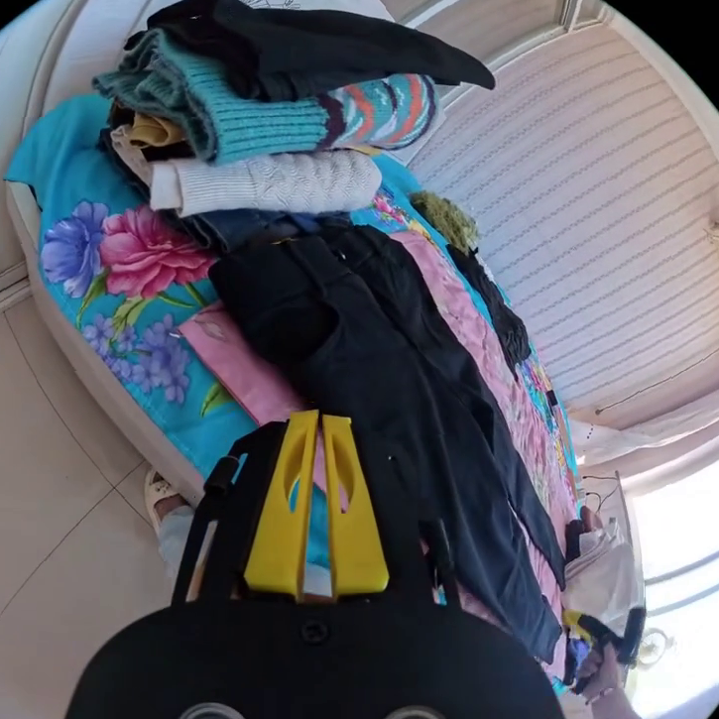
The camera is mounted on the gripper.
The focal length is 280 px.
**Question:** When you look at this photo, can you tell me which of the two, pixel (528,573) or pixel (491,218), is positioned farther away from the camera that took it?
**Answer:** Pixel (491,218).

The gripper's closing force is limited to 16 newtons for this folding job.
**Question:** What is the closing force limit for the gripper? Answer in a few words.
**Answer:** 16 newtons

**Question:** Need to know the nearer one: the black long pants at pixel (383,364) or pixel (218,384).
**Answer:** Pixel (218,384).

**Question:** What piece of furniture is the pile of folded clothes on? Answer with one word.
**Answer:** Bed

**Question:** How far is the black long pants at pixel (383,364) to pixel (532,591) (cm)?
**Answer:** 71.2 cm.

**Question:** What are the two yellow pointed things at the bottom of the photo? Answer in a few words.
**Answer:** The gripper's fingers

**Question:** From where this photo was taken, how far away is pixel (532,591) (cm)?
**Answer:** 47.7 cm.

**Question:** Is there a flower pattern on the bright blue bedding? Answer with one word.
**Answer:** Yes

